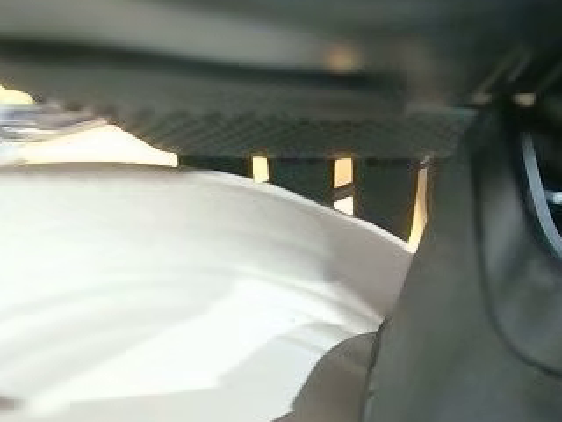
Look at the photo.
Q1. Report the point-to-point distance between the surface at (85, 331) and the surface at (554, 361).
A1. They're about 7.8 centimeters apart.

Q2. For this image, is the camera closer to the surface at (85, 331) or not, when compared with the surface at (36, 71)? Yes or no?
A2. no

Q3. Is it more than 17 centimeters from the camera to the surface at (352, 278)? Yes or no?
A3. no

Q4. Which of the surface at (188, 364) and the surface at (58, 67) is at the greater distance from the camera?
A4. That would be the surface at (188, 364).

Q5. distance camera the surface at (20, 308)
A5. About 9.2 centimeters.

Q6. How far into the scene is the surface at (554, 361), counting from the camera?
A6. About 4.6 centimeters.

